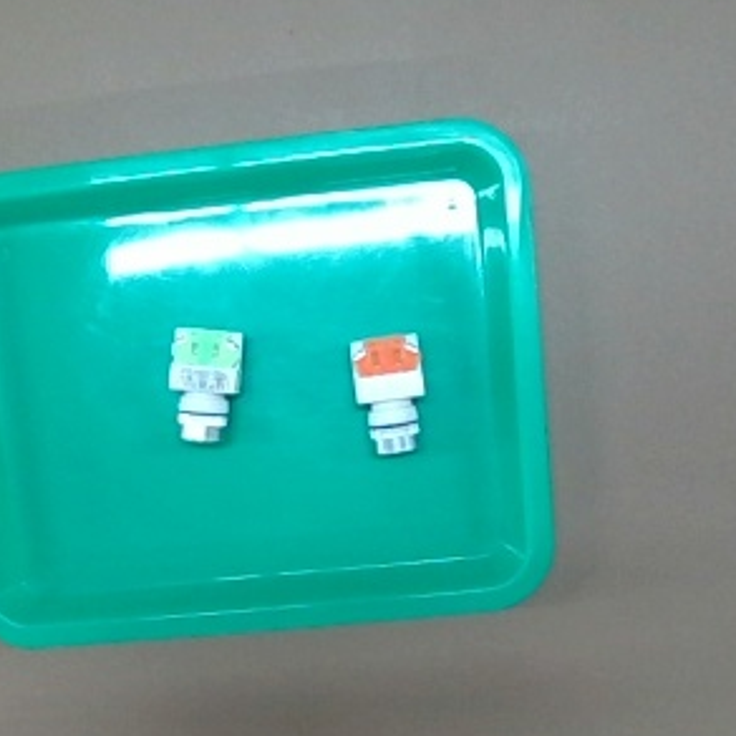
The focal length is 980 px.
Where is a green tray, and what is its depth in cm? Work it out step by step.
Location: (107, 528)
Edge pixels: (214, 148), (268, 629)
Size in the image = √((268 − 214)² + (629 − 148)²) = 484 px
Real size ≈ 26.3 cm
Distance from the camera = focal length × real size / size in the image = 980 × 26.3 / 484 = 53.3 cm
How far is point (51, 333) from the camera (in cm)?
56.0
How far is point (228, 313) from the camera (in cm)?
55.2
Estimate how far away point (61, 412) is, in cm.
56.5
